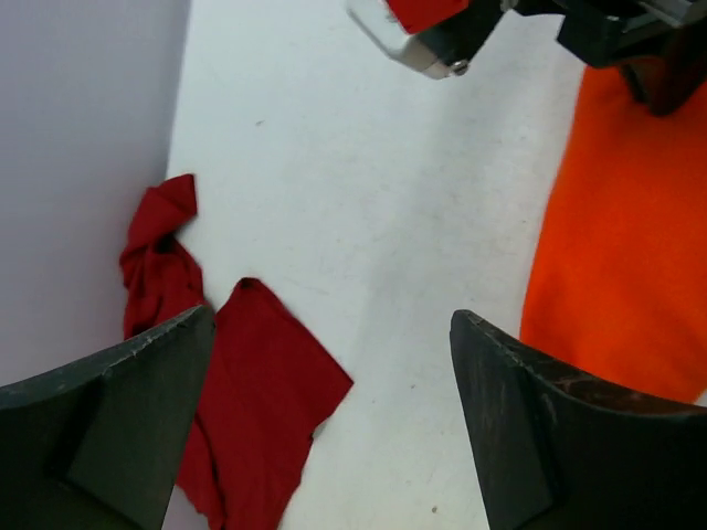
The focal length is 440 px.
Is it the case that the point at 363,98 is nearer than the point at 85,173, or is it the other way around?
the point at 363,98

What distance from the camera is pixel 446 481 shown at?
0.356 metres

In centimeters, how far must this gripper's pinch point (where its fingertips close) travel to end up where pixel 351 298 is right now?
25.5

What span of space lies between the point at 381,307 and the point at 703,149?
9.62 inches

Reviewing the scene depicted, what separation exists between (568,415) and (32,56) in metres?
0.566

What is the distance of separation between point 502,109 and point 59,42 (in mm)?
454

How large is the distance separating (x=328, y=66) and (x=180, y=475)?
0.571 m

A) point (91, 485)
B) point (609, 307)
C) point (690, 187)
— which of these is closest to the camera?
point (91, 485)

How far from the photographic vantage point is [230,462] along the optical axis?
0.543 m

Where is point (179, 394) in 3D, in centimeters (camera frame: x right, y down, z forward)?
(-4.7, 3.6, 12.3)

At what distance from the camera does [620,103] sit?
0.224 metres

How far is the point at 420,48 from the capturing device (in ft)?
0.403

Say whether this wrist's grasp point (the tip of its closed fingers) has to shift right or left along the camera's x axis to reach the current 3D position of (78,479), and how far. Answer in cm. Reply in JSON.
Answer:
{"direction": "left", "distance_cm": 4.3}

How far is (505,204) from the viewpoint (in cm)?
30.8

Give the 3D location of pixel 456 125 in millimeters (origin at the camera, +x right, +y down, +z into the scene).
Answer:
(84, -109, 326)

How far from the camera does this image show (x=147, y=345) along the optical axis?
0.106 metres

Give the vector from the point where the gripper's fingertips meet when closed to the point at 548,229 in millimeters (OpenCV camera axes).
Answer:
(125, -40, 105)

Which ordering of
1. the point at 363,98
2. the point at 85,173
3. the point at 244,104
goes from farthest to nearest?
the point at 85,173 > the point at 244,104 > the point at 363,98

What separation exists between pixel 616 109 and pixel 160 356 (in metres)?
0.245

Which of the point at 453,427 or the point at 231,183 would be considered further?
the point at 231,183

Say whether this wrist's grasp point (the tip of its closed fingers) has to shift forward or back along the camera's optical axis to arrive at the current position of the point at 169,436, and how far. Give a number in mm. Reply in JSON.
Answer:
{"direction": "back", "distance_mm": 33}

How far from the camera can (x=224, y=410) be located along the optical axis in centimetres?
54.0

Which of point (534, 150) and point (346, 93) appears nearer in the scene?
point (534, 150)

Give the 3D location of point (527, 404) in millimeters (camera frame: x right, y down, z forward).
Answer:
(36, 27, 85)

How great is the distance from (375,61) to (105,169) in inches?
14.57

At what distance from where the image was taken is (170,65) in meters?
0.545

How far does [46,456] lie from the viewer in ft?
0.229
